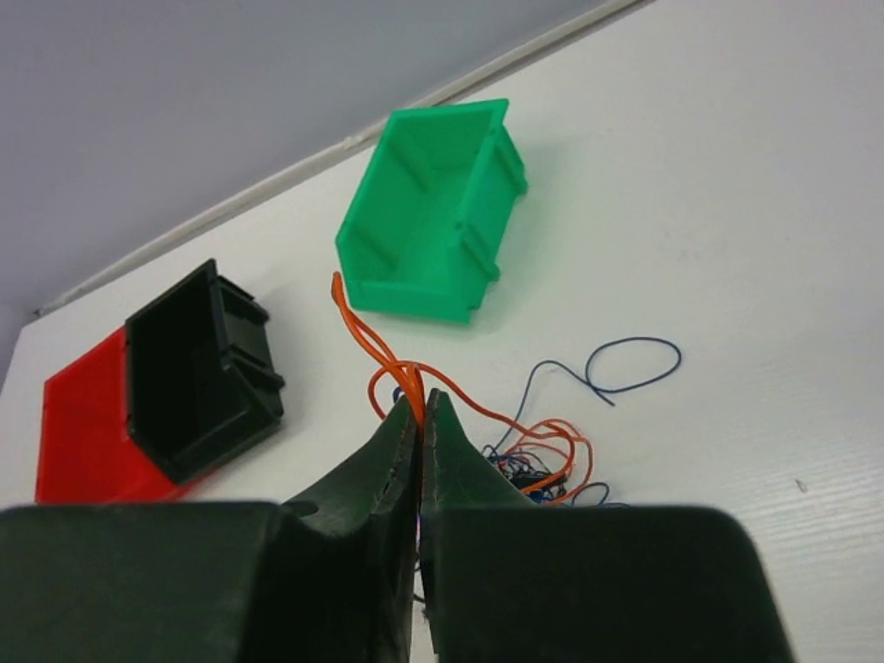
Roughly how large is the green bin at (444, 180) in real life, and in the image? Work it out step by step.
Real span ~ 18.4 cm
Edge pixels: (399, 314), (465, 104)
Span in the image = sqrt((465 - 399)**2 + (314 - 104)**2) = 220 px
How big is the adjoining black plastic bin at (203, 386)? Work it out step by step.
Real span ~ 15.0 cm
Edge pixels: (129, 426), (264, 328)
Span in the image = sqrt((264 - 129)**2 + (426 - 328)**2) = 167 px
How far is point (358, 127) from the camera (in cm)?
65.4
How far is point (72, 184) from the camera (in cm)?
66.8
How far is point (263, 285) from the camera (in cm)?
60.5
